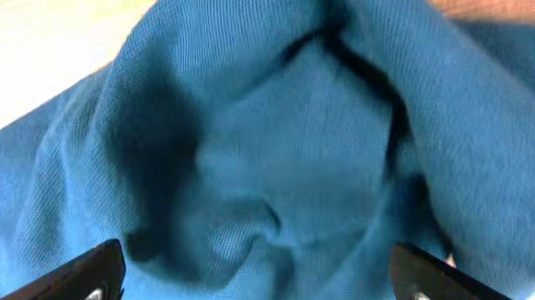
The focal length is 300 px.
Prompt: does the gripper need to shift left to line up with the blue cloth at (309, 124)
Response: Nope.

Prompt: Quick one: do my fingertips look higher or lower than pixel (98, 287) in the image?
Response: Higher.

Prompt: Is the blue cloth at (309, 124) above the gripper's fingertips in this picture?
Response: Yep.

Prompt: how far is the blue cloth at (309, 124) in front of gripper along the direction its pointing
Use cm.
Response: 2.4 cm.

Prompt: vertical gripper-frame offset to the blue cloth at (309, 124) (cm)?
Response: 3.5 cm up.

